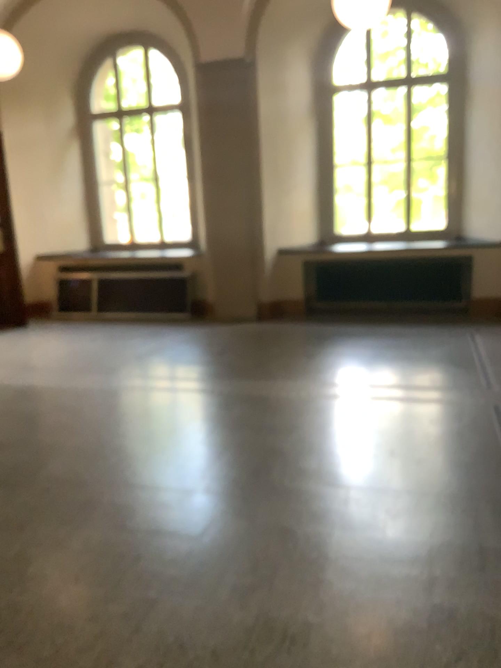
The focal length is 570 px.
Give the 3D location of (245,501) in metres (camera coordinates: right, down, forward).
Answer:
(-0.02, 0.87, 2.85)

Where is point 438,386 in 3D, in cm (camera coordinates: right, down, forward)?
(145, 46, 437)

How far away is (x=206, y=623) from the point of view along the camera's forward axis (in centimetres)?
200

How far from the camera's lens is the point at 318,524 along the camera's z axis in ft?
8.53

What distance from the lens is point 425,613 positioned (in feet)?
6.59

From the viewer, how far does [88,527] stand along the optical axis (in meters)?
2.68

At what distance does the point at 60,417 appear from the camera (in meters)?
4.16

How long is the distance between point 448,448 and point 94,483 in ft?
6.64

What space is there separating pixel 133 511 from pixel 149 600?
2.27ft

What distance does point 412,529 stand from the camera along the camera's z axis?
8.26 feet

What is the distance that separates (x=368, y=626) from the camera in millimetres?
1956

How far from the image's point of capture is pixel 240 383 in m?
4.73

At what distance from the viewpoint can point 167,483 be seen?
10.1ft

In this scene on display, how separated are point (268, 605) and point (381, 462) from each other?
51.8 inches

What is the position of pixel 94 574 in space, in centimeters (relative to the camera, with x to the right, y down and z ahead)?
(-63, 101, 232)

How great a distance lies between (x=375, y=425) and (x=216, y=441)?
104 cm

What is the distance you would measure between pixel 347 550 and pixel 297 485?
0.61m
